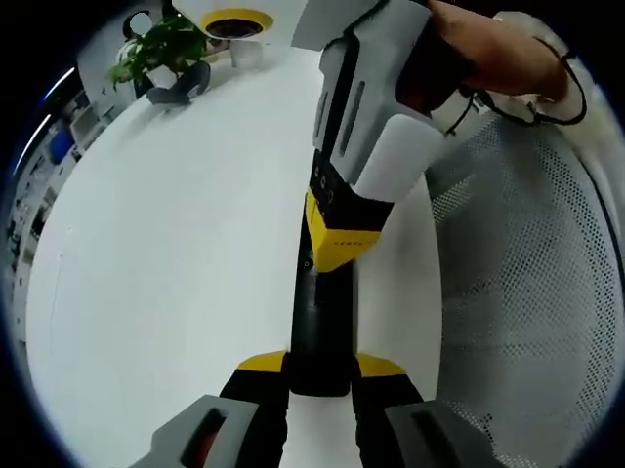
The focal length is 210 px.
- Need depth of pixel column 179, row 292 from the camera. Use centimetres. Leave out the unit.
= 13.6
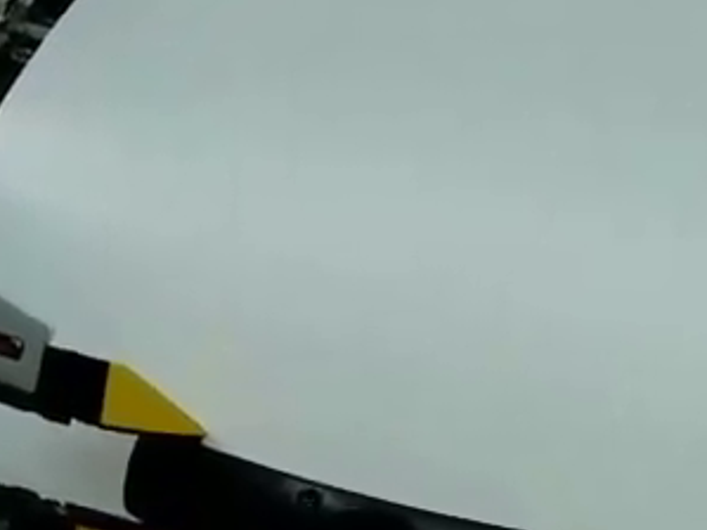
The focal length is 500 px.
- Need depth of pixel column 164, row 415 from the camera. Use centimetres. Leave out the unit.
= 15.8
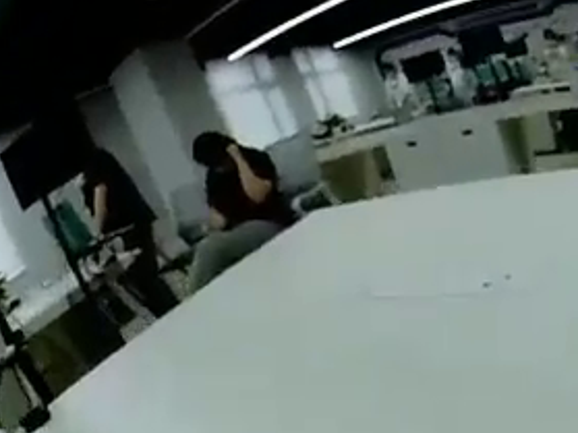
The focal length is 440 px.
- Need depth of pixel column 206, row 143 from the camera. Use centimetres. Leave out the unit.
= 230.2
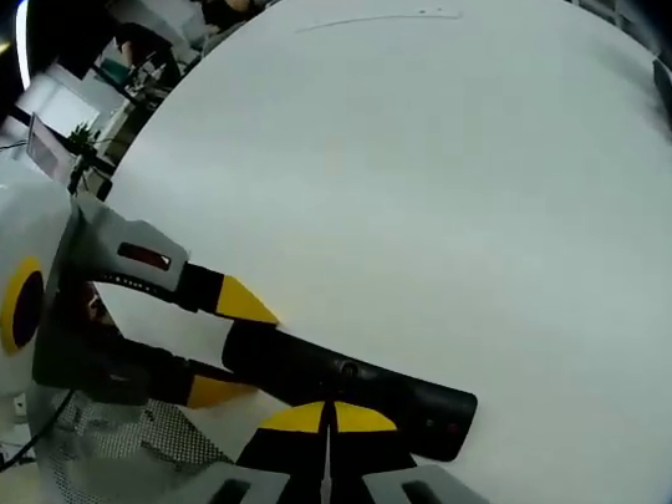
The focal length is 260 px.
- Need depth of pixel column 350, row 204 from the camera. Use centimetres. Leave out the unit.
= 17.4
